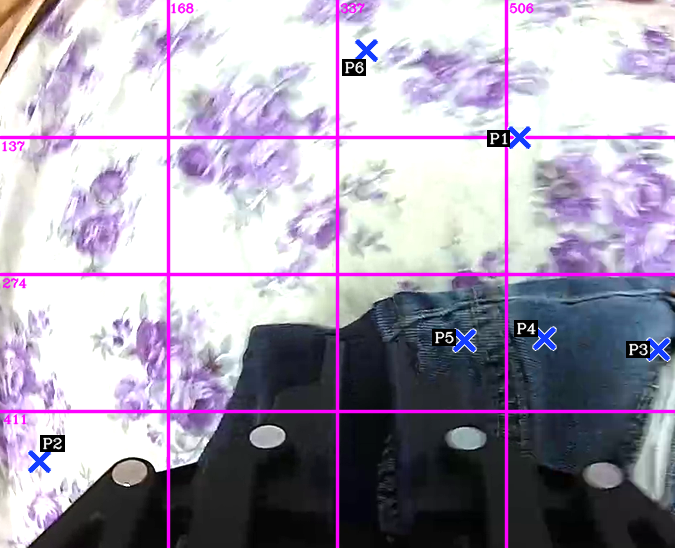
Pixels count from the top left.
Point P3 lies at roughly 0.094 meters from the camera.
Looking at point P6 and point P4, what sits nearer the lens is point P4.
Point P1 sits 0.143 meters from the camera.
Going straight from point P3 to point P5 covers 0.054 meters.
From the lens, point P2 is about 0.125 meters away.
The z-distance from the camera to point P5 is 0.110 meters.
